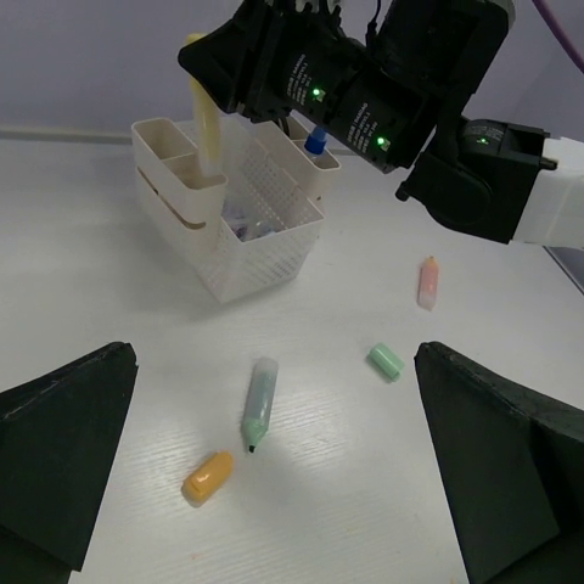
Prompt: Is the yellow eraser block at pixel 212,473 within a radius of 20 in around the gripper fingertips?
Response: Yes.

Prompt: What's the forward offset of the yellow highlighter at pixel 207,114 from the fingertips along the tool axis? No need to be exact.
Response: 11 in.

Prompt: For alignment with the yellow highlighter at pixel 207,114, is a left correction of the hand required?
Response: Yes.

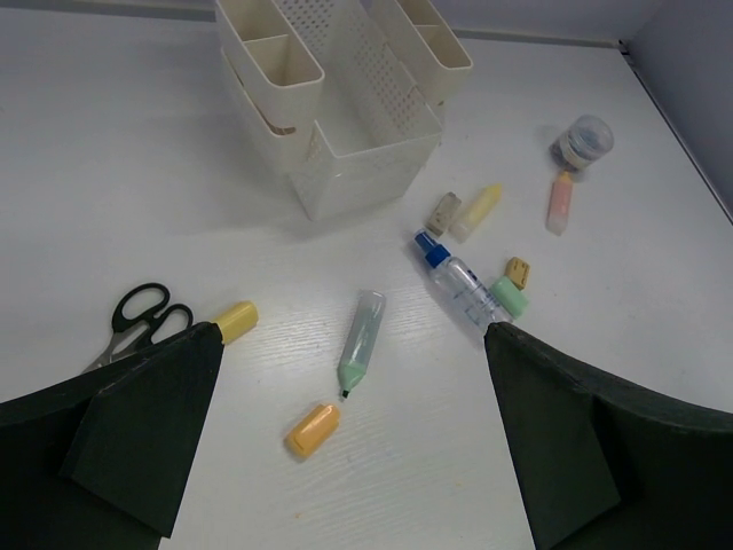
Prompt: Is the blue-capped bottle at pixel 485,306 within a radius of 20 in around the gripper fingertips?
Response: Yes.

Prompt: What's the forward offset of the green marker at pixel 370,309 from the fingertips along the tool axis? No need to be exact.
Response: 6 in.

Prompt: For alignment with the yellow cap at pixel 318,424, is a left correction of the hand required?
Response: Yes.

